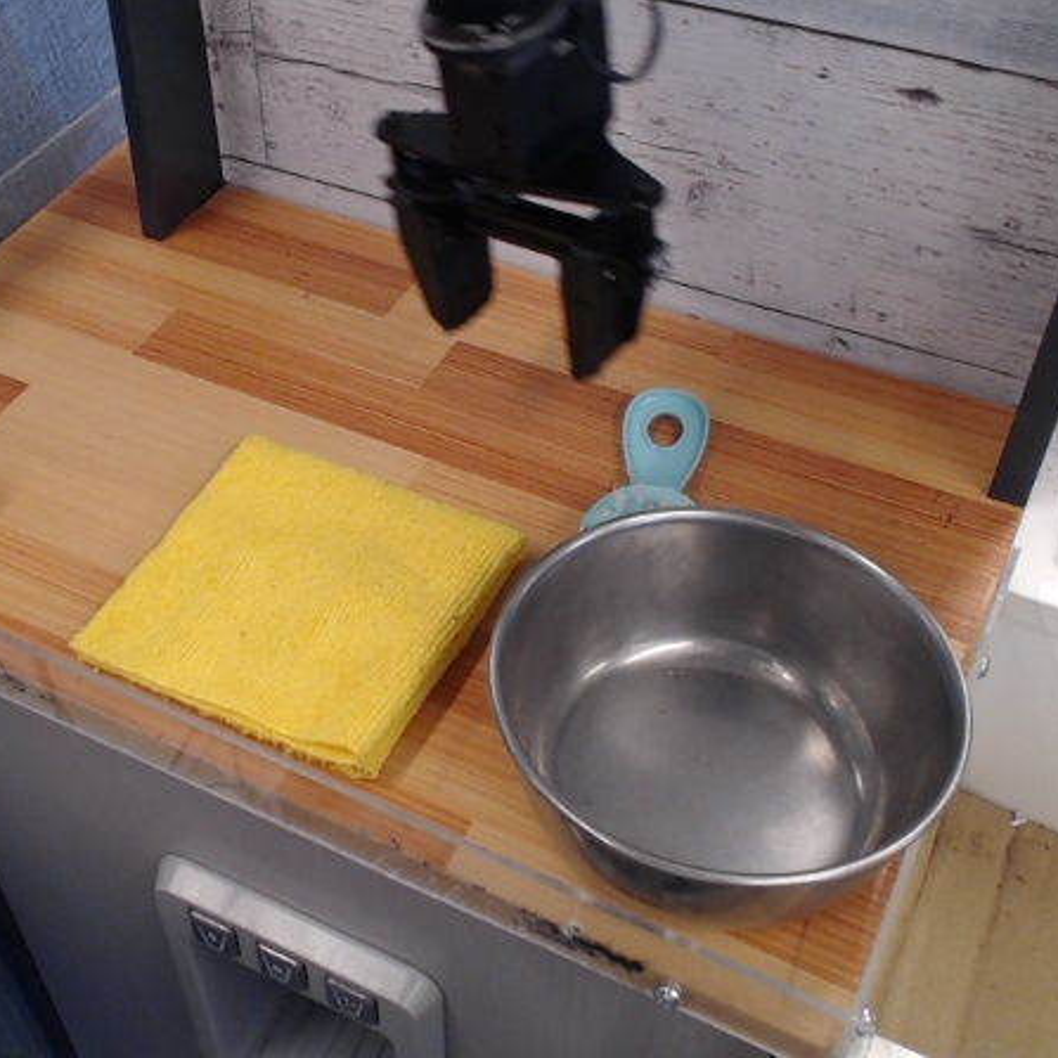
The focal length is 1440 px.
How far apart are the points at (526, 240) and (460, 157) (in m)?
0.03
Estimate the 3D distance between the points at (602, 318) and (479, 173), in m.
0.06
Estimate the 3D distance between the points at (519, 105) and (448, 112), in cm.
2.6
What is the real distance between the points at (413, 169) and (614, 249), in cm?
7.6
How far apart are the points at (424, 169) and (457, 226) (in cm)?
2.4
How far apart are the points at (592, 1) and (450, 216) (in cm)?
8.0
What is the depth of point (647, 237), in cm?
40.3
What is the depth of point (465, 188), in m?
0.44
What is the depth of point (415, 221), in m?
0.45
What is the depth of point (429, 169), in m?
0.44
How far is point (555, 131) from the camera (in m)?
0.41
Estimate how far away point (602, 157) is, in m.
0.41
